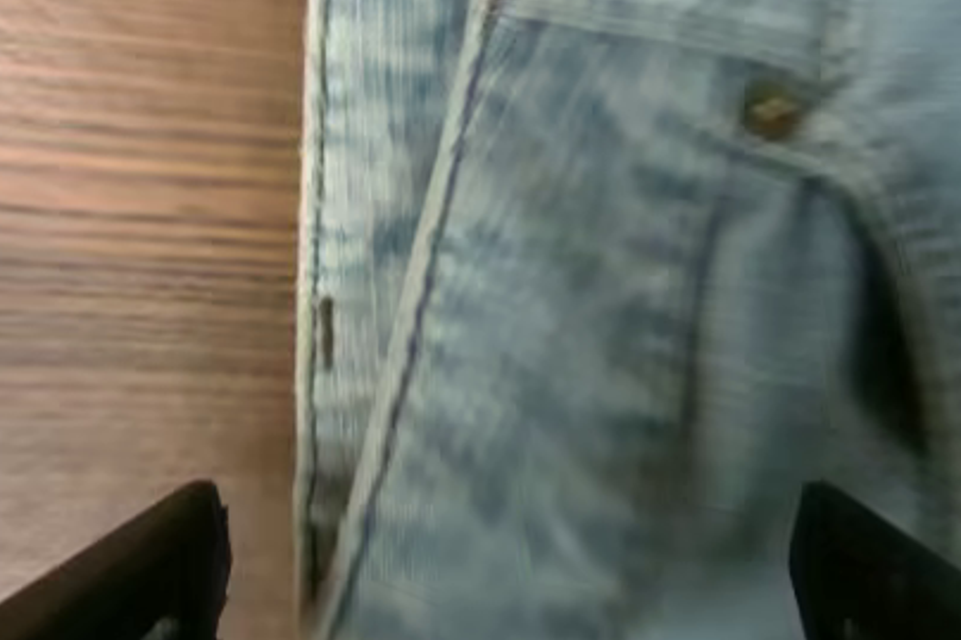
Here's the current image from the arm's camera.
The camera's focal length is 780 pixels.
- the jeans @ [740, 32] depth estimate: 12 cm
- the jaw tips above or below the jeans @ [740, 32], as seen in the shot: below
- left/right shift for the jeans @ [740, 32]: right 3 cm
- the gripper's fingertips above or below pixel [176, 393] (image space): below
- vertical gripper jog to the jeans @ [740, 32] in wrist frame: up 5 cm
